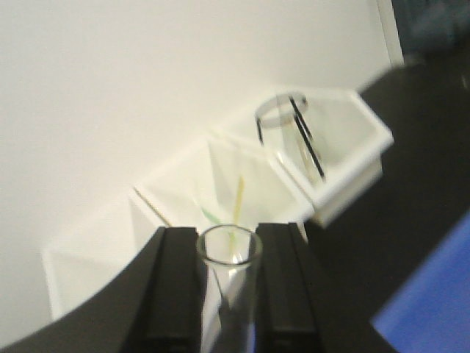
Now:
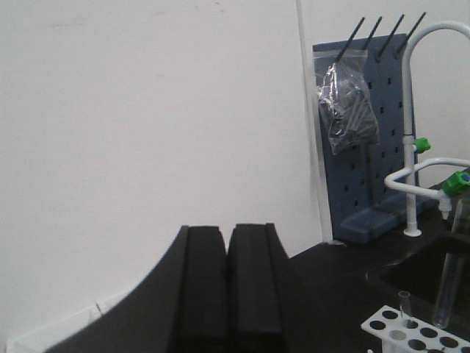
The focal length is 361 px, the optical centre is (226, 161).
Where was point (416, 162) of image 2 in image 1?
out of view
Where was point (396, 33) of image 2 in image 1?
out of view
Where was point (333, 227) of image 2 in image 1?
[401, 38]
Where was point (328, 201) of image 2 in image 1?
[391, 6]
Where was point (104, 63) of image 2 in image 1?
out of view
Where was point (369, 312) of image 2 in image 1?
out of view
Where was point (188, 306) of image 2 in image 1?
on the gripper
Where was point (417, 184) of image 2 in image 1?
out of view
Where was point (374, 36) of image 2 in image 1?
out of view
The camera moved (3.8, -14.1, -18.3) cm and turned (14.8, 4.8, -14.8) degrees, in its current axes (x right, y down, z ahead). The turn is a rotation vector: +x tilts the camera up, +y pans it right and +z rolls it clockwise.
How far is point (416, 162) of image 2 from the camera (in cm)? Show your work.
In image 1: out of view, so can't triangulate
Depth ≈ 119.7 cm
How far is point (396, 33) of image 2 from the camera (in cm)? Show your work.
In image 1: out of view, so can't triangulate
Depth ≈ 110.8 cm
